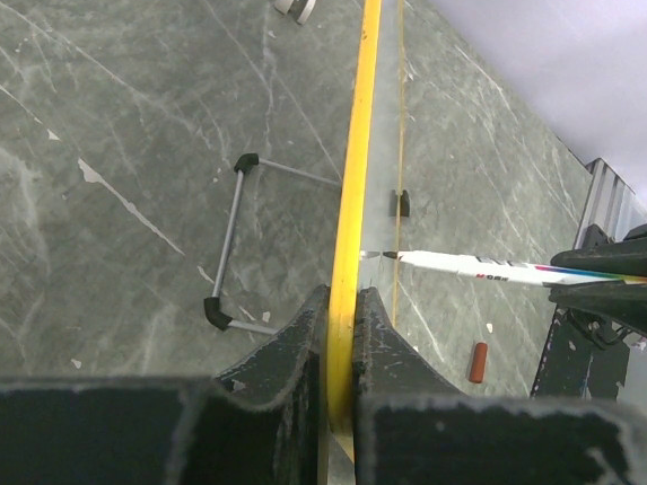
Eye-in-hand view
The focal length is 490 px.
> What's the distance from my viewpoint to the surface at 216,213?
around 39.7 cm
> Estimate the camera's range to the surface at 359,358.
around 9.0 cm
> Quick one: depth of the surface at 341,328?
around 10.6 cm
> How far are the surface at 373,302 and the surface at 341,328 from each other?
around 1.9 cm
